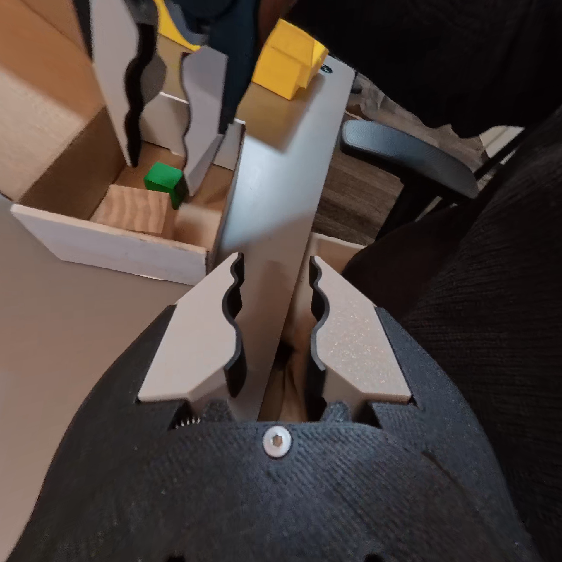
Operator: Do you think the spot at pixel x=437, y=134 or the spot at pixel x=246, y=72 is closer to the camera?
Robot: the spot at pixel x=246, y=72
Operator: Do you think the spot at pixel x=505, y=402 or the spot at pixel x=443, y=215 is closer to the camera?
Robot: the spot at pixel x=505, y=402
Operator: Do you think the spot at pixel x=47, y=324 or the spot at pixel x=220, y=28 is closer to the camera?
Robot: the spot at pixel x=220, y=28
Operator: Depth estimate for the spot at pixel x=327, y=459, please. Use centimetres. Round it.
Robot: 5 cm
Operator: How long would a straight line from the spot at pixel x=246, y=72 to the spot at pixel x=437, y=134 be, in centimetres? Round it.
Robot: 299 cm
